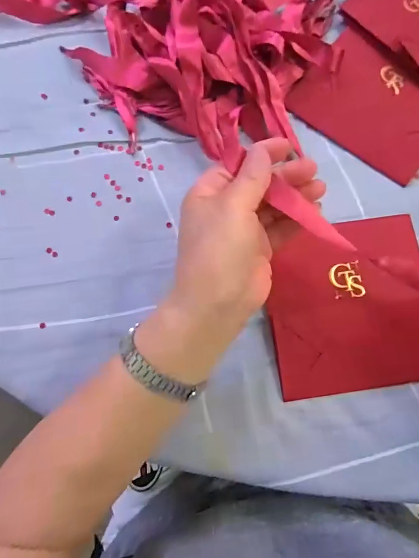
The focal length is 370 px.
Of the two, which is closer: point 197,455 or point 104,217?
point 197,455

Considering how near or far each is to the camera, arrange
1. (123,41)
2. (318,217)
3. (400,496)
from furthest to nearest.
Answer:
(123,41)
(400,496)
(318,217)

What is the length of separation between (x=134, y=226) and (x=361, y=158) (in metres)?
0.223

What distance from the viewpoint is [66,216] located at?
34.3cm

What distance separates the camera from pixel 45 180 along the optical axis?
34.7 cm

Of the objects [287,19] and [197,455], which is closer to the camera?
[197,455]

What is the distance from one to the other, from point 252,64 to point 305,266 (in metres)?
0.184

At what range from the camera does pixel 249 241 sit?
225 mm

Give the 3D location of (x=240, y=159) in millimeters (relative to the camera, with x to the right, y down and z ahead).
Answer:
(21, -81, 248)

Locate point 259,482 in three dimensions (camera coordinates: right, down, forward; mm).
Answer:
(40, 157, 301)

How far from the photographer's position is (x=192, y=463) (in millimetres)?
305

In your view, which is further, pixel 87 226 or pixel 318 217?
pixel 87 226

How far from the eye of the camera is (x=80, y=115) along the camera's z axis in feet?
1.189

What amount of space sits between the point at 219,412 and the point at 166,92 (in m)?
0.292

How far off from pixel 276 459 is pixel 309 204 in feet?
0.658

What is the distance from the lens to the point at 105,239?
0.340 metres

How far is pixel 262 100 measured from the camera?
1.075 ft

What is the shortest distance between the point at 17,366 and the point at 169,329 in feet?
0.569

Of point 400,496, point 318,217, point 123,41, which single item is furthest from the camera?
point 123,41

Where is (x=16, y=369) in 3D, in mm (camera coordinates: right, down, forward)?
(-160, 74, 322)

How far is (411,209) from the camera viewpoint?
1.090ft

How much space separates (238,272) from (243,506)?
259 millimetres

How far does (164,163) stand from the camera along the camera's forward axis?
0.349 m
